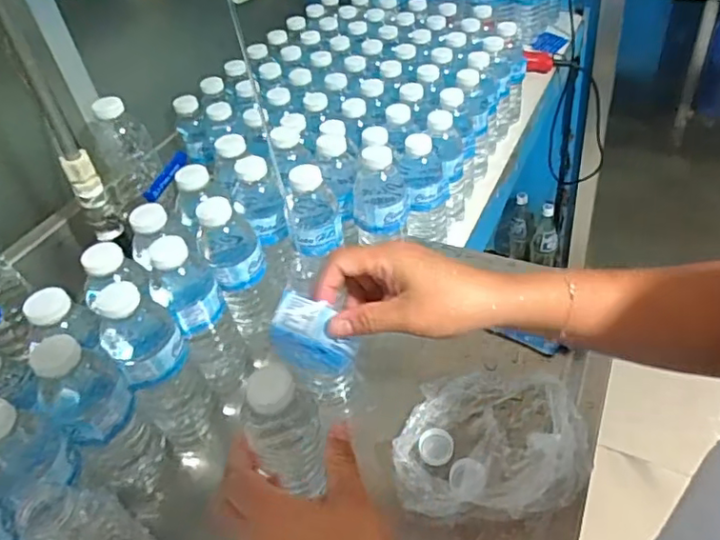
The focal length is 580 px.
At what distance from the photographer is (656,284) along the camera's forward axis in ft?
1.29

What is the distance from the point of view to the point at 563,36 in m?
1.20

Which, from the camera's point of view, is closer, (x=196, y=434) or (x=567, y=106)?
(x=196, y=434)

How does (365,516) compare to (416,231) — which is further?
(416,231)

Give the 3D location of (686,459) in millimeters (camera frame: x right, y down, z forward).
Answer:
(763, 441, 1321)

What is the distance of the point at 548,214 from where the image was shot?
163.4 centimetres

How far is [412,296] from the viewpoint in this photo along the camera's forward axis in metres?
0.38

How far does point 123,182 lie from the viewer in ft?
2.36

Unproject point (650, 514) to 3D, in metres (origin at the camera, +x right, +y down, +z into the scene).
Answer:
(0.668, 0.559, 1.318)

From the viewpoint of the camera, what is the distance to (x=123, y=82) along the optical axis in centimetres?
93.4

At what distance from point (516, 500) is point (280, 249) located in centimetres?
34.2

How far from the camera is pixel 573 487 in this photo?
48.3cm

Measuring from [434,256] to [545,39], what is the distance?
99.4 cm

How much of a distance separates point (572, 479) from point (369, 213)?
12.41 inches

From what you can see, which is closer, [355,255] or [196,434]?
[355,255]

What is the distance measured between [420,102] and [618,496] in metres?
1.10

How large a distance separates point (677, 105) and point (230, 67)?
6.392 feet

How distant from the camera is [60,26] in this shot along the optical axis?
664 mm

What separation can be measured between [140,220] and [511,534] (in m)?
0.43

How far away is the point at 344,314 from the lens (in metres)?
0.39

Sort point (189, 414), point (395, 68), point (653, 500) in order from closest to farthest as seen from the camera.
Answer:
point (189, 414)
point (395, 68)
point (653, 500)

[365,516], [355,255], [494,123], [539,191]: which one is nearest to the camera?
[365,516]

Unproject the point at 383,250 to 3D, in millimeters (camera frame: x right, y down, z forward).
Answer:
(17, -14, 392)
